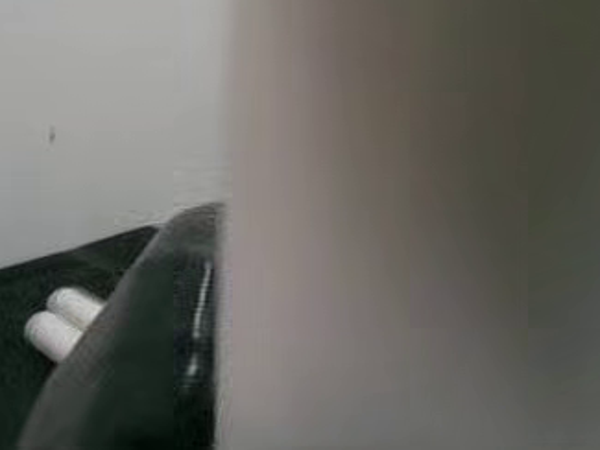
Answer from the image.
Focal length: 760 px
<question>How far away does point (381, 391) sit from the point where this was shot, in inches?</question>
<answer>2.4 inches</answer>
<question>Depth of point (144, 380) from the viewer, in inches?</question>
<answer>2.6 inches</answer>
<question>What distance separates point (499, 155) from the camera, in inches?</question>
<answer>2.1 inches</answer>
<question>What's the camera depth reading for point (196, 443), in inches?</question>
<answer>2.6 inches</answer>
